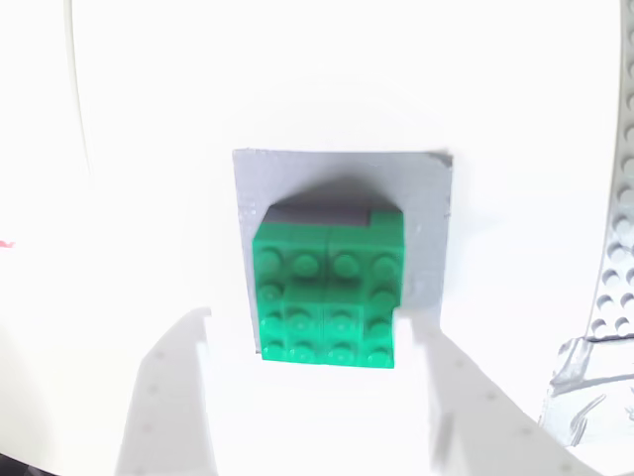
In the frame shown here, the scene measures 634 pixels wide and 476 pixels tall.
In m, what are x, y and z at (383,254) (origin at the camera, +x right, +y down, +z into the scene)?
(0.011, 0.009, 0.119)

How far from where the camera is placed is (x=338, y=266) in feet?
0.390

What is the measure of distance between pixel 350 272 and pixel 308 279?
0.010 metres

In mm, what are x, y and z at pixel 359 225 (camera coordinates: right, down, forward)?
(6, 2, 127)

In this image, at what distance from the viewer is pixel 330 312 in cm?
11.9

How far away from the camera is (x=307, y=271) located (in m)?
0.121

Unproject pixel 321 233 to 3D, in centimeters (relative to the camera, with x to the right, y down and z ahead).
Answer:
(-0.3, 0.4, 12.4)

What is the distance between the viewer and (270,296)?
125 mm

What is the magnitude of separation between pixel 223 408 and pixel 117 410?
5.1 cm

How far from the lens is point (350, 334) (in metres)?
0.121

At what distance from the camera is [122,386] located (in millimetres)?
182

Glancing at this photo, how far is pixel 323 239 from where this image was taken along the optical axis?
121 mm

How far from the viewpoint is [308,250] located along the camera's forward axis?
0.120m

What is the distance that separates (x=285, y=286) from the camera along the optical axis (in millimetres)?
123
